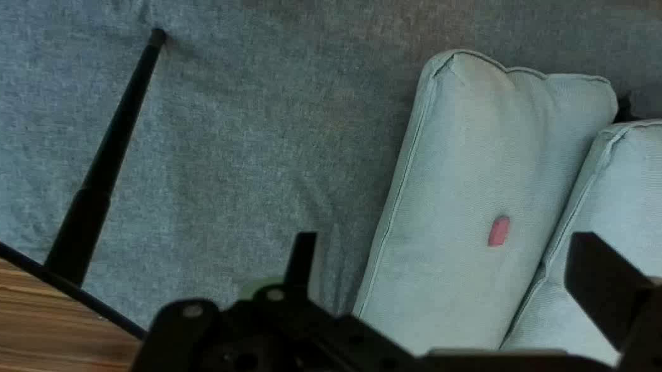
Which is closer to where the photo was taken from, the pillow at pixel x=455, y=184 or the bed at pixel x=254, y=158? Answer: pillow
Which is closer to where the photo was taken from, the spot at x=588, y=275 or the spot at x=48, y=2? Answer: spot at x=588, y=275
Which is closer to where the photo was taken from, the spot at x=217, y=358 or the spot at x=107, y=5? Answer: spot at x=217, y=358
Depth of the spot at x=267, y=4 from the viewer, in centimetres? Answer: 68.1
What's the camera's distance to the spot at x=412, y=127, in centimetres? Answer: 71.0
